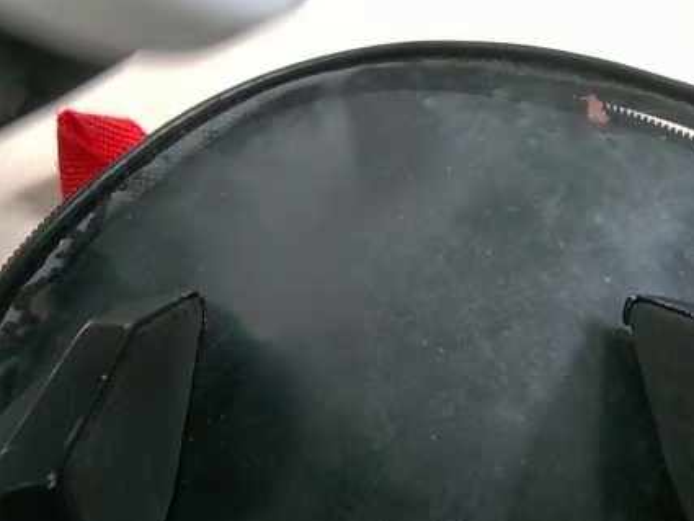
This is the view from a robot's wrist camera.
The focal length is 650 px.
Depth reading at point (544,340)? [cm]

Depth: 10.7 centimeters.

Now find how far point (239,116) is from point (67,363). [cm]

Estimated: 8.0 centimeters.

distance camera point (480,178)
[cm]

Somewhere near 12.9 centimeters.

